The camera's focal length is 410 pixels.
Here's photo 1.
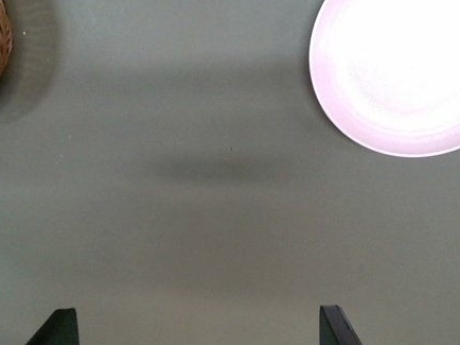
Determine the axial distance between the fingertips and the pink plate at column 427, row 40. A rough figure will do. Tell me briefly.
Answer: About 23 cm along the axis.
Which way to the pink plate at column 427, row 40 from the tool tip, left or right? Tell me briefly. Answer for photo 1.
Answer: I'd say right.
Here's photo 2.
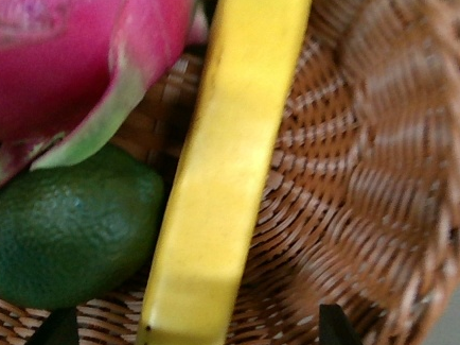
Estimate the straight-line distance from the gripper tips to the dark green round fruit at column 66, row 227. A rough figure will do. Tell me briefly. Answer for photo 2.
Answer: It measures 6 cm.
